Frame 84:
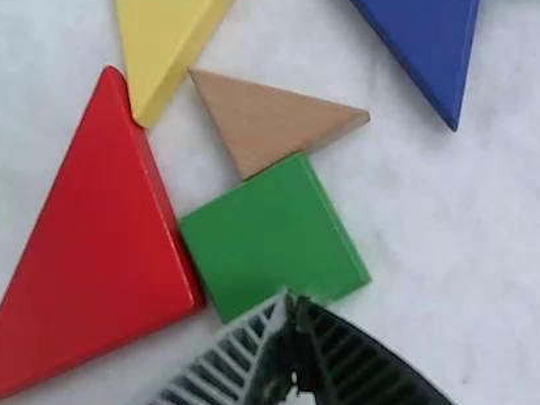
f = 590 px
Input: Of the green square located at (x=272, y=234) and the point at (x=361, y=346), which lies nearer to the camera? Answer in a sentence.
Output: The point at (x=361, y=346) is nearer the lens.
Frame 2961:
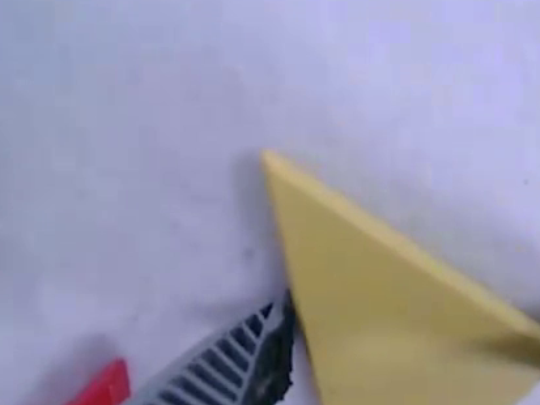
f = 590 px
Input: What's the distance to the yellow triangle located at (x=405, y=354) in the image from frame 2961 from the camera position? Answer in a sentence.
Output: It's about 11.3 cm away.
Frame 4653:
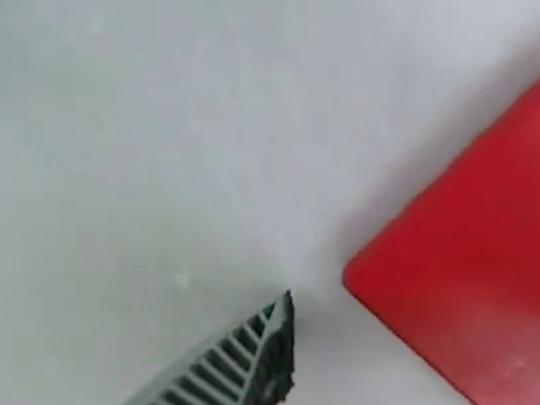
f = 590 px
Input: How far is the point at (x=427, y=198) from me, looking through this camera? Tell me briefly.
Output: Depth: 11.3 cm.
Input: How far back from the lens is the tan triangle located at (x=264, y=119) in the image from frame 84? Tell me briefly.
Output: Somewhere near 13.2 cm.
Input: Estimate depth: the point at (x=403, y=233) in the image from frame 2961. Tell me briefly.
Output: Estimated at 10.6 cm.
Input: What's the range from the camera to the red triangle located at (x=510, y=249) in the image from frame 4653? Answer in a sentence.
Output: That's 11.3 cm.
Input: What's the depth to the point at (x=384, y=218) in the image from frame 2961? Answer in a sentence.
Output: The depth is 10.6 cm.
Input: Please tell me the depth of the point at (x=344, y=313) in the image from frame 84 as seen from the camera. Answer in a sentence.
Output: It's 13.0 cm away.
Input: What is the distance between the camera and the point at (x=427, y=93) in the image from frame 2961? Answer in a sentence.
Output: I'd say 9.6 cm.
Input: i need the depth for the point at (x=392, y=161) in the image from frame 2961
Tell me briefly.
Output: Roughly 10.1 cm.
